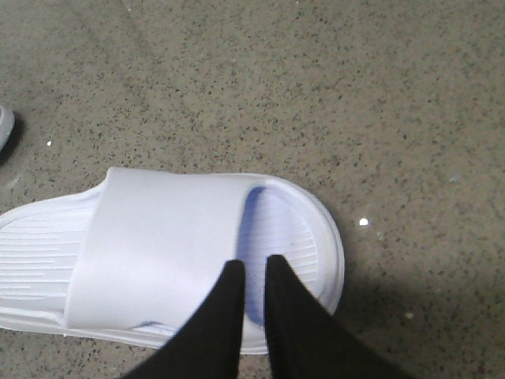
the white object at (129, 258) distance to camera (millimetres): 182
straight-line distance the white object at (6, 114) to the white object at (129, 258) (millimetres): 241
